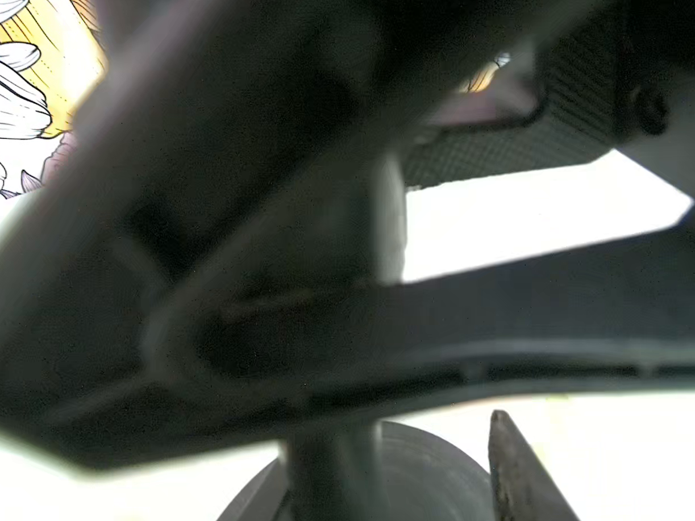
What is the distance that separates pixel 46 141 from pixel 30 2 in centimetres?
12.0

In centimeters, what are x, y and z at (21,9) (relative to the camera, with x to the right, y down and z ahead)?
(-29.3, -21.7, 38.4)

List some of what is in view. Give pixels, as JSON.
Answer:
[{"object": "thin pole", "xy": [388, 218]}]

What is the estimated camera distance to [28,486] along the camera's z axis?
0.176m

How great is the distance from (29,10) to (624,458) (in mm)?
556

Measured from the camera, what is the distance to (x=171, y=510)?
161 millimetres

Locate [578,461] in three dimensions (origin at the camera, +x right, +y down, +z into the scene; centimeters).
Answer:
(9.6, 7.8, 15.2)

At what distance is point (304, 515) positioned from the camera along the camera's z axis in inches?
2.87

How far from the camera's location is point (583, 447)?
0.156 m

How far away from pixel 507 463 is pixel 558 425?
0.113 metres

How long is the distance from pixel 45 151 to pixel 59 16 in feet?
0.413

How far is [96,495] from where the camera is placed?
170 millimetres

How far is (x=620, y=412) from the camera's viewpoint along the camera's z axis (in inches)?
6.50

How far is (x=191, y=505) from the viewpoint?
0.162 metres

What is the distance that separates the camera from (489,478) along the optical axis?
0.147 metres
